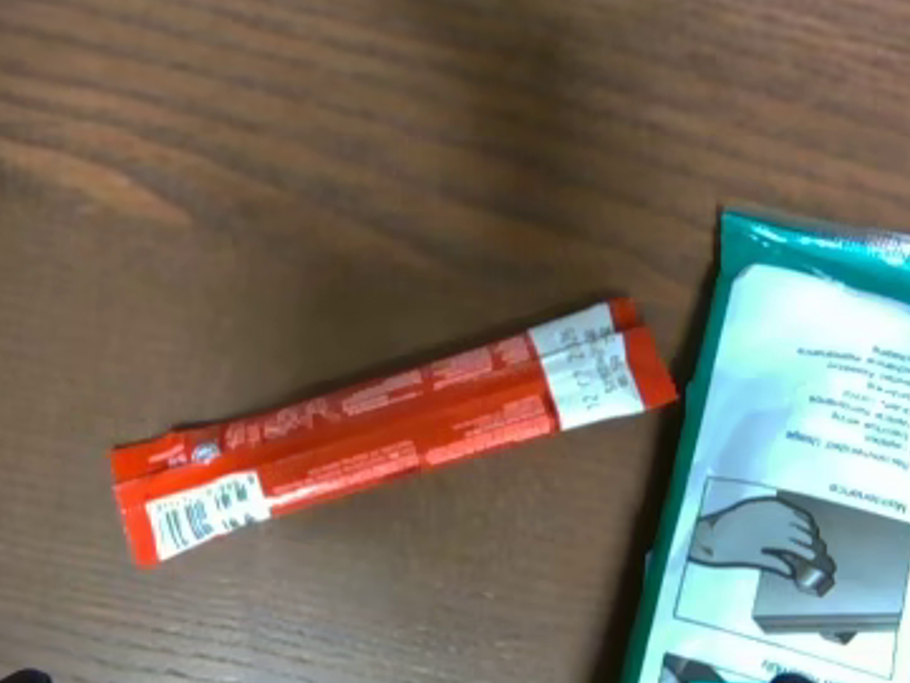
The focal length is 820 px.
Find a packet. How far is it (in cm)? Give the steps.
Pixel: (218, 477)
Edges: (119, 511), (653, 344)
Size in pixels = sqrt((653 - 119)**2 + (511 - 344)**2) = 560 px
True size ~ 15.8 cm
Depth = focal length * true size / size in pixels = 820 * 15.8 / 560 = 23.1 cm
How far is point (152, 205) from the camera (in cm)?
24.2
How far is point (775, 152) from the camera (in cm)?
24.8
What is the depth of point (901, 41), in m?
0.253
